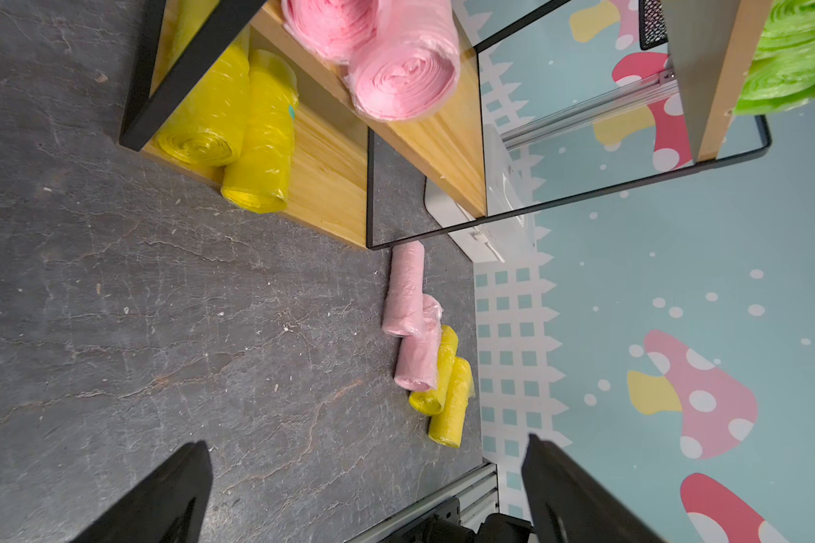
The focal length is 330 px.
To increase the distance from the pink roll at (x=402, y=78), which vertical direction in the image should the gripper take? Format: JSON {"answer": "down"}
The pink roll at (x=402, y=78) is fixed in place; which horizontal direction should the stray yellow roll at (x=202, y=133) be shifted to reach it? Format: JSON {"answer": "right"}
Against the lime green plastic roll at (x=254, y=188), is the pink roll at (x=402, y=78) positioned right or left in this shot? Format: JSON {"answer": "right"}
